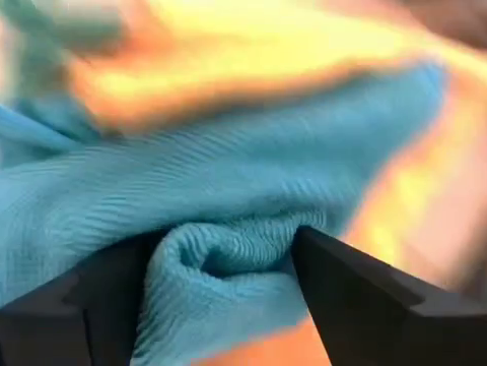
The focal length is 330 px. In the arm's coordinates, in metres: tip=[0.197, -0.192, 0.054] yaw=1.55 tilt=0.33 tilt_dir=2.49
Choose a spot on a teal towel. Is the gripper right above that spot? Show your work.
Teal towel: at (209, 163)
Going straight down, the gripper lands at: (231, 239)
Gap right in the picture ≈ -0.008 m
Gap up in the picture ≈ 0.025 m
Picture right, in the arm's axes = (cos(yaw), sin(yaw)) = (cos(1.55), sin(1.55)) = (0.021, 1.000)
Picture up, in the arm's axes = (-sin(yaw), cos(yaw)) = (-1.000, 0.021)
Move = gap right * picture right + gap up * picture up = -0.008 * (0.021, 1.000) + 0.025 * (-1.000, 0.021) = (-0.025, -0.007) m
Goal = tip + move = (0.197, -0.192) + (-0.025, -0.007) = (0.172, -0.199) m
Distance to move = sqrt((-0.025)^2 + (-0.007)^2) = 0.026 m
Lined up (within 0.02 m)? 0.026 >= 0.02, so no
